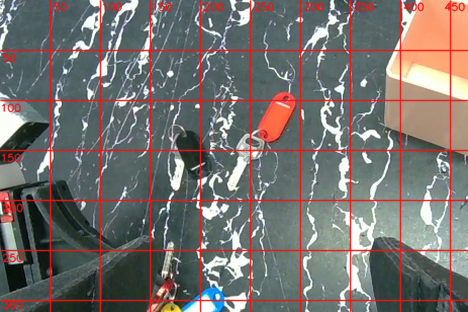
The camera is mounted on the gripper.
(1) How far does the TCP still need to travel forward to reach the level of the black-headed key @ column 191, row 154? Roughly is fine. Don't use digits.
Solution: seven inches
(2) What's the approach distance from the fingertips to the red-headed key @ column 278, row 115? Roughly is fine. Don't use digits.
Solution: eight inches
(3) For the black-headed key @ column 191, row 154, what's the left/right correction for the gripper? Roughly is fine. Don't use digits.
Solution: left: three inches
